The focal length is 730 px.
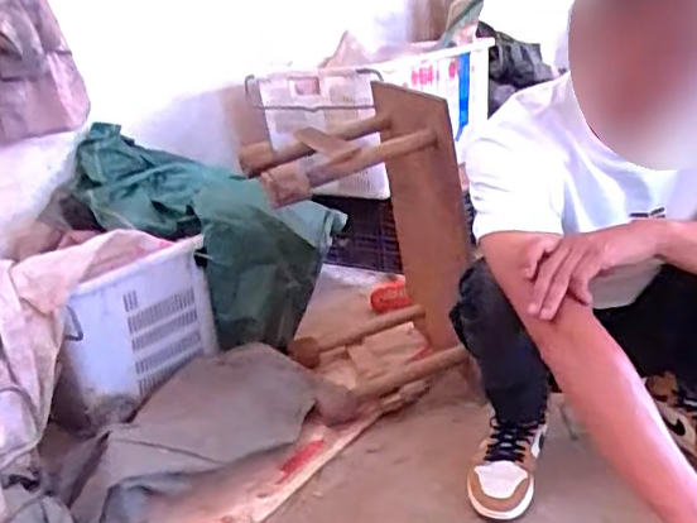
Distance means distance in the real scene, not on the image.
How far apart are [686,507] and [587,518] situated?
413 mm

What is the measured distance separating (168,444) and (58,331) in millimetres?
263

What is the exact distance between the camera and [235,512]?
118.9 cm

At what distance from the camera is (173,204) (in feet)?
4.833

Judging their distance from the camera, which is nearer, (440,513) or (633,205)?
(633,205)

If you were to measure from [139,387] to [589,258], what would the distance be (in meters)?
0.874

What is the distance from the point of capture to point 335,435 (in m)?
1.337

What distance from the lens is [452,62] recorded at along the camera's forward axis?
71.95 inches

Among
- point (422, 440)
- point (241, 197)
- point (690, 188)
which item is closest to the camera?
point (690, 188)

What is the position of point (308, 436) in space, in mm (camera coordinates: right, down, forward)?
(-72, 317, 1330)

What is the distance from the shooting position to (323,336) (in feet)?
5.483

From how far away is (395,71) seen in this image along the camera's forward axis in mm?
1661

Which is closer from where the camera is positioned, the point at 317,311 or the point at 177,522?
the point at 177,522

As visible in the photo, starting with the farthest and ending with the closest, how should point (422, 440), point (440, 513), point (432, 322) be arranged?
point (432, 322)
point (422, 440)
point (440, 513)

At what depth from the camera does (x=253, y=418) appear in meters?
1.307

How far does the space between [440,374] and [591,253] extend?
66.3cm

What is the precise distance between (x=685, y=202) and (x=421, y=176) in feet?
1.577

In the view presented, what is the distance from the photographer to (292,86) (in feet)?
5.408

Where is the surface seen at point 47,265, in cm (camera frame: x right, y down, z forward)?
(-50.1, 0.7, 121.9)

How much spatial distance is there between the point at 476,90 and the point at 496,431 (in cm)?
111.1

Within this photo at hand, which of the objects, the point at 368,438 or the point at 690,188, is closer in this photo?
the point at 690,188

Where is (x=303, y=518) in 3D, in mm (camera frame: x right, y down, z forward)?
(-72, 414, 1182)

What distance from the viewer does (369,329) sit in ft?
5.309
